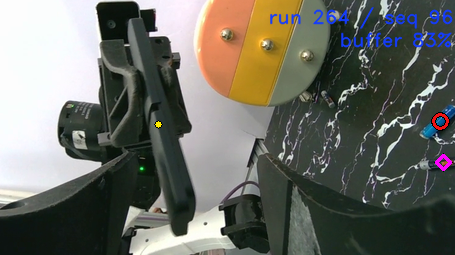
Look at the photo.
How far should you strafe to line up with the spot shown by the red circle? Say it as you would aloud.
twenty-five centimetres to the right

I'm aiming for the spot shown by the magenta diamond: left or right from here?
right

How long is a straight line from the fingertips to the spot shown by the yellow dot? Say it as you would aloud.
three centimetres

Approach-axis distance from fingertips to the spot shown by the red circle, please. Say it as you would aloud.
ten centimetres

